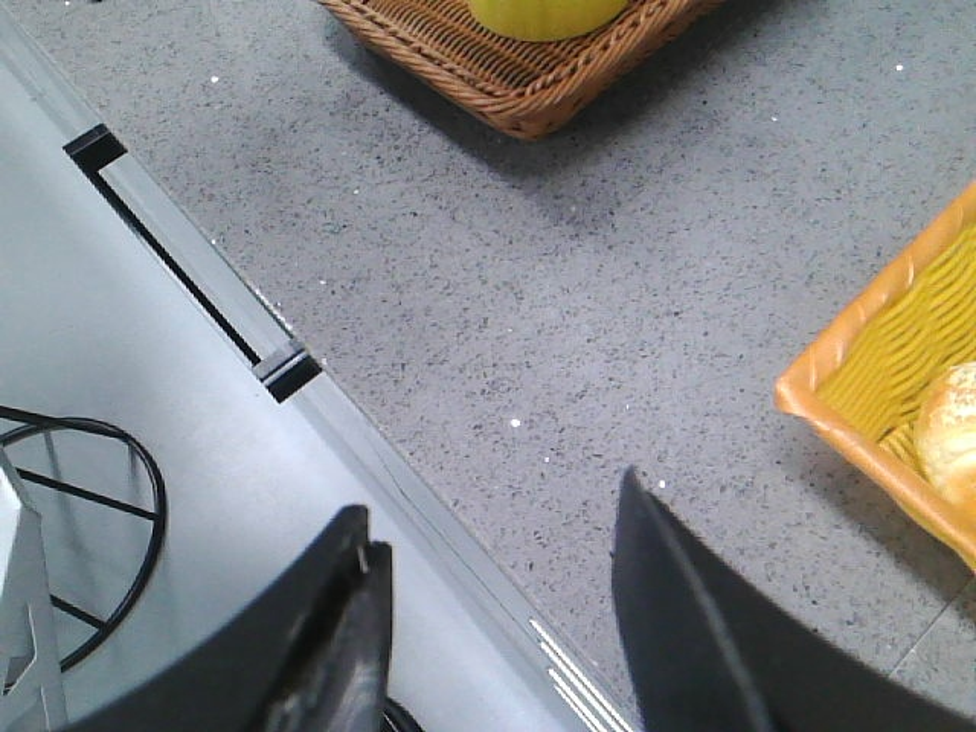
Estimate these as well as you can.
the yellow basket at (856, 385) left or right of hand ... right
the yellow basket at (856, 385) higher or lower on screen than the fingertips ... higher
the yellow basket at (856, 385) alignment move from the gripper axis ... 13.8 cm to the right, then 4.4 cm down
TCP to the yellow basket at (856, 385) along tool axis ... 16.9 cm
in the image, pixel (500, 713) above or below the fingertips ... below
